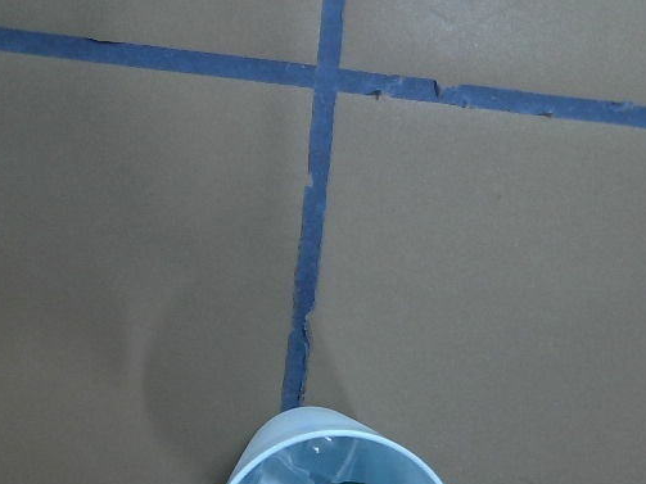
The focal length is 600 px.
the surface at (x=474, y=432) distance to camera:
26.3cm.
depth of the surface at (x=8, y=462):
24.1cm.
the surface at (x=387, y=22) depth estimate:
27.1cm.
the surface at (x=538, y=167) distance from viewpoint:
27.4cm.
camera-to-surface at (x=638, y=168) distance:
27.9cm.
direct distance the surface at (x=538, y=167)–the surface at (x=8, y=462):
26.3cm.
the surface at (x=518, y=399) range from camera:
26.6cm.
